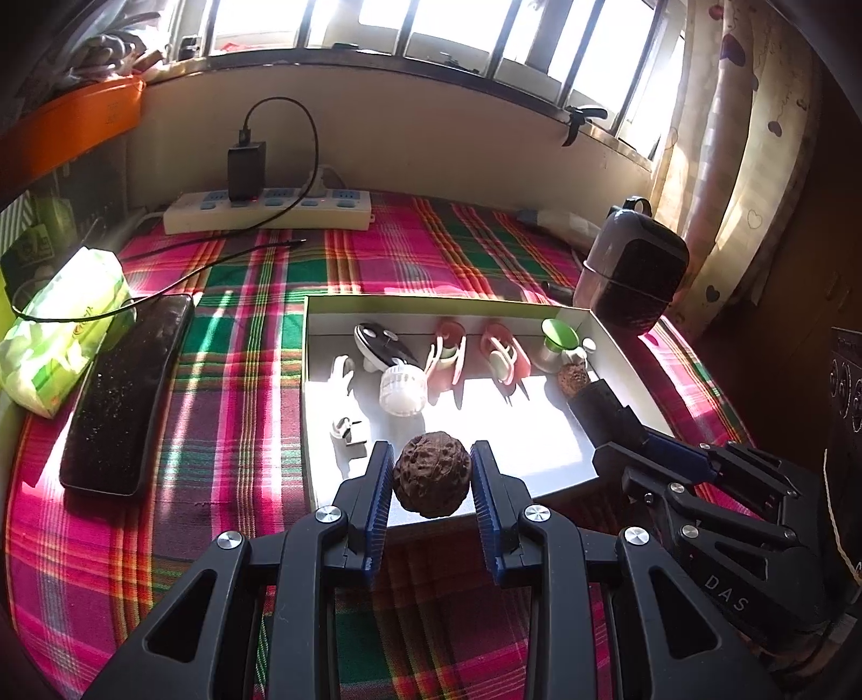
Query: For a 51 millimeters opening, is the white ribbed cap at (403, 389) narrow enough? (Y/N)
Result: Y.
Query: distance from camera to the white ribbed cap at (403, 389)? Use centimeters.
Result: Around 18.1 centimeters.
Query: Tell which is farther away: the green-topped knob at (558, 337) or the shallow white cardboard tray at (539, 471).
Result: The green-topped knob.
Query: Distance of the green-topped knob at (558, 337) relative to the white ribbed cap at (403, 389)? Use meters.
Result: Around 0.133 meters.
